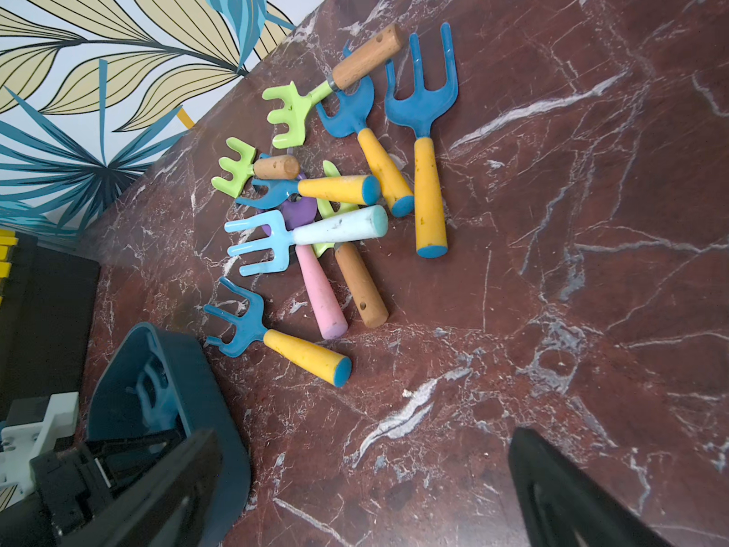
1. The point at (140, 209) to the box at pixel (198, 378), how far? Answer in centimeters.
About 42.3 centimeters, straight-line.
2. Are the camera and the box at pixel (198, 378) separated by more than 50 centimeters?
no
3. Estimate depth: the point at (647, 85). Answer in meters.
Close to 0.219 meters.
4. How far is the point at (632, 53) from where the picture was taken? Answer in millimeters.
I'd estimate 228 millimeters.
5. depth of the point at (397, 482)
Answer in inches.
I'd estimate 9.7 inches.
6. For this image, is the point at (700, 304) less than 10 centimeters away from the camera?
no
